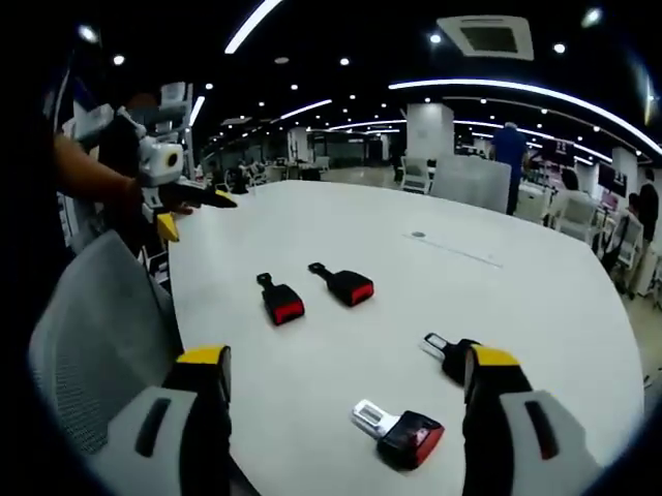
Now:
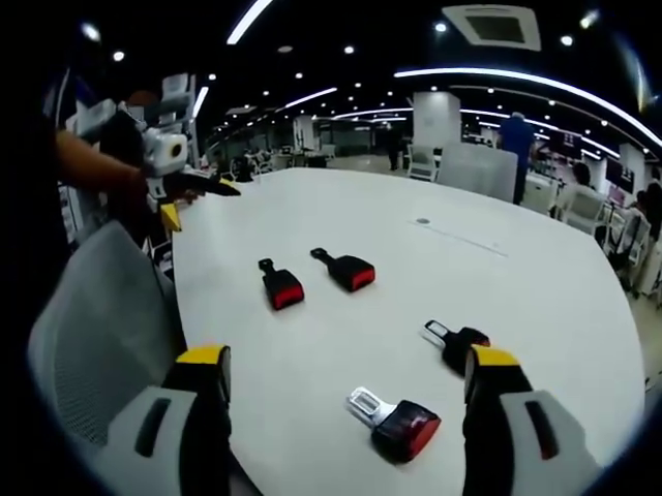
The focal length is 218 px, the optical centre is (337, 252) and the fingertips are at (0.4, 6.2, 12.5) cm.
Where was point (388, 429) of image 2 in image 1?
[393, 439]
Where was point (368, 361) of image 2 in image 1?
[370, 374]
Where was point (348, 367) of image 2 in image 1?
[349, 378]
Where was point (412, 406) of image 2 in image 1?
[415, 416]
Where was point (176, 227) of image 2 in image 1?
[173, 237]
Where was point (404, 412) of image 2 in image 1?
[409, 422]
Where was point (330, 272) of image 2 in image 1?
[329, 287]
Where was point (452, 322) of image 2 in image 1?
[451, 335]
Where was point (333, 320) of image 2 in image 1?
[334, 335]
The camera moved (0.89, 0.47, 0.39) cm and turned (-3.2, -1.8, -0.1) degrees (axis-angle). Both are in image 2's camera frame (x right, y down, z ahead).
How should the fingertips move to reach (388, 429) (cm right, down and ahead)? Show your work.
Match in image 1: (393, 439)
Lens distortion: too large to triangulate
Estimated depth ≈ 12.5 cm
Right of the camera ≈ 4.0 cm
Down from the camera ≈ 13.9 cm
Offset = (right, down, depth) - fingertips = (4.0, 13.9, 12.5) - (0.4, 6.2, 12.5) = (3.6, 7.7, 0.0) cm
Between the fingers? no
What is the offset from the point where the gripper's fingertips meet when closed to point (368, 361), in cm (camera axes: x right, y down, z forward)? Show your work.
Match in image 1: (370, 374)
Lens distortion: too large to triangulate
Estimated depth ≈ 22.0 cm
Right of the camera ≈ 3.5 cm
Down from the camera ≈ 12.1 cm
Offset = (right, down, depth) - fingertips = (3.5, 12.1, 22.0) - (0.4, 6.2, 12.5) = (3.1, 5.9, 9.5) cm
Between the fingers? no
